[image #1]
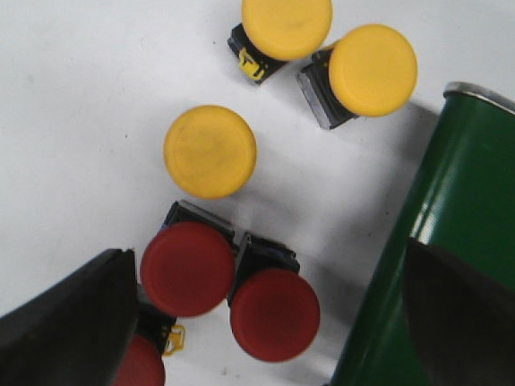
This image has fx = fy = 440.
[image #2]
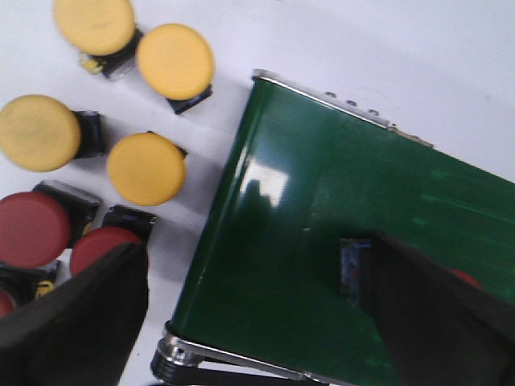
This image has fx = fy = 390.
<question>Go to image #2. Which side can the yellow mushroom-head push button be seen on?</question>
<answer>Left.</answer>
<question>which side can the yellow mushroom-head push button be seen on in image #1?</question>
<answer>Right.</answer>
